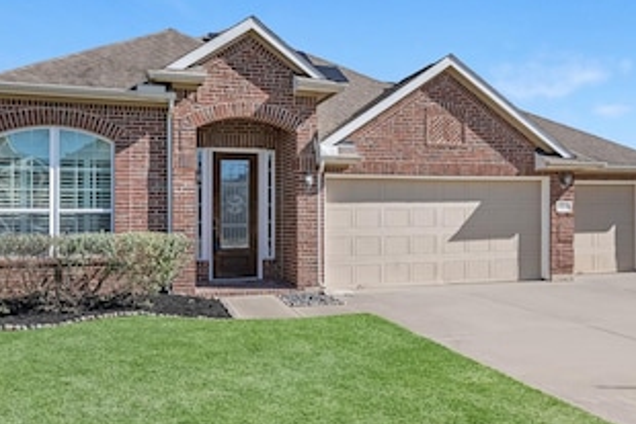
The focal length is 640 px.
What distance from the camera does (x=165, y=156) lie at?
471 inches

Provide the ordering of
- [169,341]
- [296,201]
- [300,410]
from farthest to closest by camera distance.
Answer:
[296,201] > [169,341] > [300,410]

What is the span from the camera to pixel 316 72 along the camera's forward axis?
41.4 feet

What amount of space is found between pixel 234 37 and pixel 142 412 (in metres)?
8.16

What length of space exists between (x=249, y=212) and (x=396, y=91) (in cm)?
415

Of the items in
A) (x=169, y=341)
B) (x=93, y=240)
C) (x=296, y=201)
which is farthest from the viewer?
(x=296, y=201)

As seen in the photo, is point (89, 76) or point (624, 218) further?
point (624, 218)

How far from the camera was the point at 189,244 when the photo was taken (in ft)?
38.3

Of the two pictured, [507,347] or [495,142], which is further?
[495,142]

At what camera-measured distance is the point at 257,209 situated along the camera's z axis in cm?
1390

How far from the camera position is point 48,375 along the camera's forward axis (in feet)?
21.8

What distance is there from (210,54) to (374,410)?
27.0ft

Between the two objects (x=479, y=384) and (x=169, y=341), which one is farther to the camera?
(x=169, y=341)

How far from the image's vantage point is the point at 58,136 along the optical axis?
452 inches

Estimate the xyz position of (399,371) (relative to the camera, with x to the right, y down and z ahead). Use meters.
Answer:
(0.88, 1.74, 7.01)

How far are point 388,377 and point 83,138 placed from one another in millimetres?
7650

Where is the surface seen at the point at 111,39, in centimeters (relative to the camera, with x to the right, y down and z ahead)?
(-465, -388, 1440)

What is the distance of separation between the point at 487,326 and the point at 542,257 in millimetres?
6344

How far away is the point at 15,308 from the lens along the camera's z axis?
9.94 meters

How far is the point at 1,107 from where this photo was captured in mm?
11122

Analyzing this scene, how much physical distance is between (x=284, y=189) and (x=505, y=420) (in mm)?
8270

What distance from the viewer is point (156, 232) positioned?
1179 centimetres

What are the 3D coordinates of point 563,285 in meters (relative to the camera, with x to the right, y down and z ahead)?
(5.41, 1.63, 14.29)
